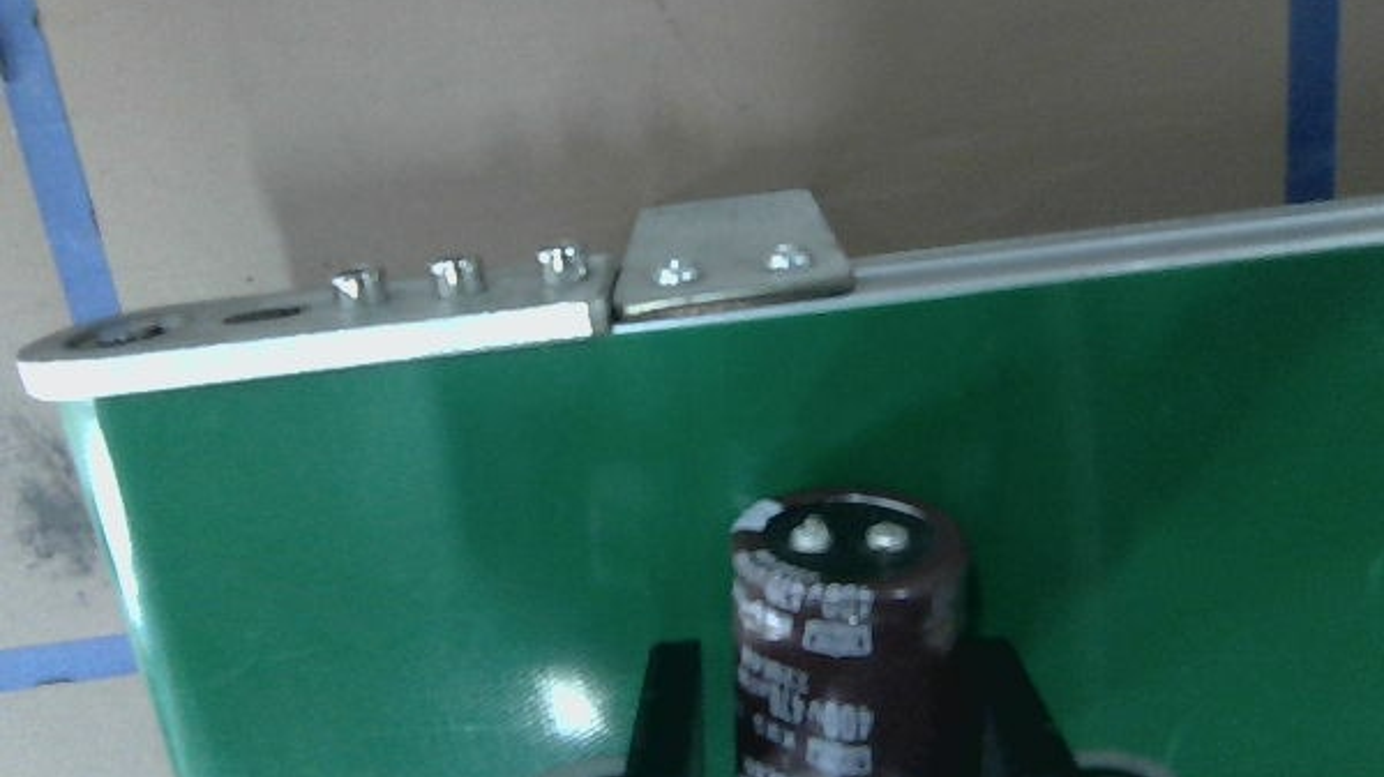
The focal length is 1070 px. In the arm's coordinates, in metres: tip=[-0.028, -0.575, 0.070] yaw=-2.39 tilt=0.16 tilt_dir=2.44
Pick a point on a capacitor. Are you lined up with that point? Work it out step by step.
Capacitor: at (847, 667)
Spot straight below the gripper: (827, 704)
Gap right in the picture ≈ -0.001 m
Gap up in the picture ≈ 0.023 m
Picture right, in the arm's axes = (cos(yaw), sin(yaw)) = (cos(-2.39), sin(-2.39)) = (-0.731, -0.683)
Picture up, in the arm's axes = (-sin(yaw), cos(yaw)) = (0.683, -0.731)
Move = gap right × picture right + gap up × picture up = -0.001 × (-0.731, -0.683) + 0.023 × (0.683, -0.731) = (0.016, -0.016) m
Goal = tip + move = (-0.028, -0.575) + (0.016, -0.016) = (-0.012, -0.591) m
Distance to move = √(0.016² + (-0.016)²) = 0.023 m
Lined up (within 0.02 m)? 0.023 ≥ 0.02, so no
